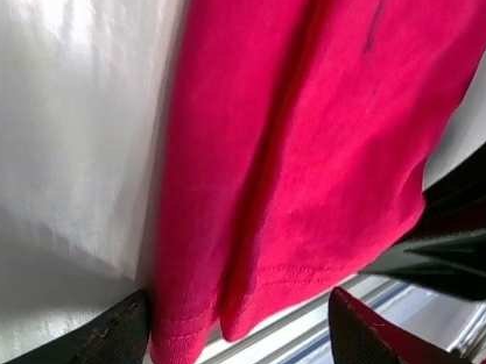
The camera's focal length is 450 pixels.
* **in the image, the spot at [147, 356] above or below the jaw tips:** Below.
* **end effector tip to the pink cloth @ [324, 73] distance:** 7 cm.
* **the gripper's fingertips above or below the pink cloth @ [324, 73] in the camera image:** Below.
